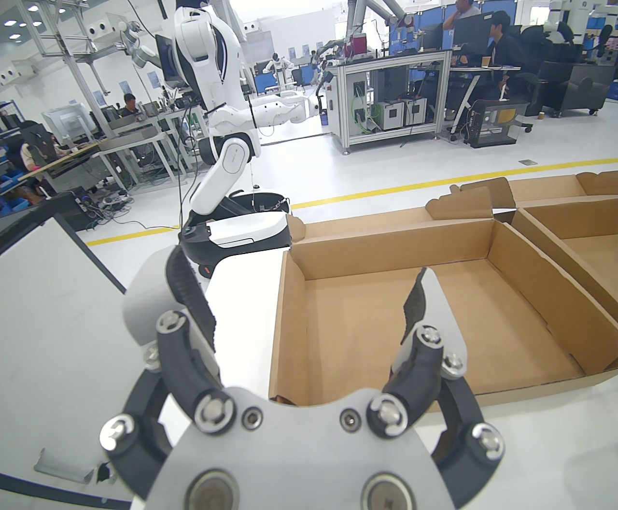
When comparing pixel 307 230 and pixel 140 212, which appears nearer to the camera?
pixel 307 230

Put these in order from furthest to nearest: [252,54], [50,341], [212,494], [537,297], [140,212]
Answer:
[252,54]
[140,212]
[50,341]
[537,297]
[212,494]

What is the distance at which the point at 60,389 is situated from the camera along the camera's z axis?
34.3 cm

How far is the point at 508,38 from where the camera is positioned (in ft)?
7.401

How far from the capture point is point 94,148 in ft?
10.563

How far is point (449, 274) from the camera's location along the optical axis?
0.342 metres

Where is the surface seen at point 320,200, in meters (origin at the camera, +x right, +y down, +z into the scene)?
(0.183, -0.534, 2.145)

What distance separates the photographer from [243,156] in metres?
1.222

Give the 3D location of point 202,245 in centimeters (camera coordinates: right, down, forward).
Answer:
(-56.9, -7.2, 131.4)

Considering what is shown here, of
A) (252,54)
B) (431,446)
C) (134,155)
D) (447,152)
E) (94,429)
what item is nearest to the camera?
(431,446)

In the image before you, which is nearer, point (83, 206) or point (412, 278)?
point (412, 278)

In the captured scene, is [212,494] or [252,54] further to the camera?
[252,54]

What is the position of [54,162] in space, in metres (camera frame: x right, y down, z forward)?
(-3.057, -1.183, 2.604)

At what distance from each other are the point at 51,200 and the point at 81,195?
0.311 metres

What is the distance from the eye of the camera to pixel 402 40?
2708 millimetres

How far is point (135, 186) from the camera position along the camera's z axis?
3.557 meters

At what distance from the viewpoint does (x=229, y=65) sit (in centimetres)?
97.7

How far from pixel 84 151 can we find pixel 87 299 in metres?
4.160

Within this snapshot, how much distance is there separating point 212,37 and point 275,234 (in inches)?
35.32

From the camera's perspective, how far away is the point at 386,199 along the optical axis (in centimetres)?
195.9

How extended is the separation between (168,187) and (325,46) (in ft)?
10.378

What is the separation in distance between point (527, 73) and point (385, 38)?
1865 mm

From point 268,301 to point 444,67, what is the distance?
11.170 ft
